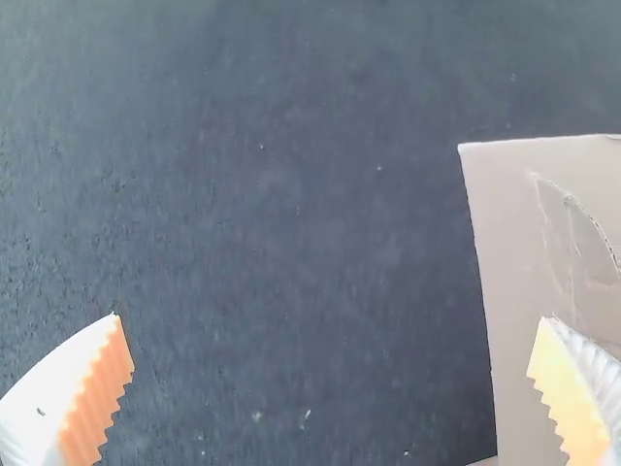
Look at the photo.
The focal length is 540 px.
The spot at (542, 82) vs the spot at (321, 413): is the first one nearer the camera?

No

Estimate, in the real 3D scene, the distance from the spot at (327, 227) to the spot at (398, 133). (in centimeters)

8.2

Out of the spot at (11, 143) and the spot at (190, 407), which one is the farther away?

spot at (11, 143)

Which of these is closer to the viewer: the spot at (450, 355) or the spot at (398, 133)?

spot at (450, 355)

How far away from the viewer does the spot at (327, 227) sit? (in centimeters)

30.8

